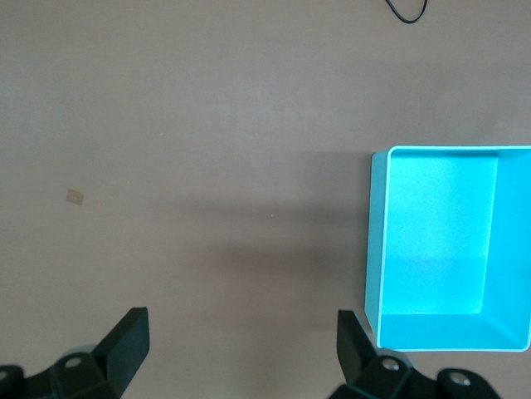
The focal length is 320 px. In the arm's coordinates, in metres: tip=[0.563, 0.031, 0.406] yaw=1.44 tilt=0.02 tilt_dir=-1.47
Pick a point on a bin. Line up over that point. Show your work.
Bin: pixel (375, 249)
Spot straight below the gripper: (262, 206)
Error right in the picture ~ 0.184 m
Error up in the picture ~ -0.067 m
Picture right, in the arm's axes = (cos(yaw), sin(yaw)) = (cos(1.44), sin(1.44)) = (0.130, 0.991)
Picture up, in the arm's axes = (-sin(yaw), cos(yaw)) = (-0.991, 0.130)
Move = error right * picture right + error up * picture up = 0.184 * (0.130, 0.991) + (-0.067) * (-0.991, 0.130) = (0.090, 0.174) m
Target = tip + move = (0.563, 0.031) + (0.090, 0.174) = (0.653, 0.205) m
Length of the move = sqrt(0.090**2 + 0.174**2) = 0.196 m
Lined up to begin with (within 0.02 m)? 0.196 >= 0.02, so no
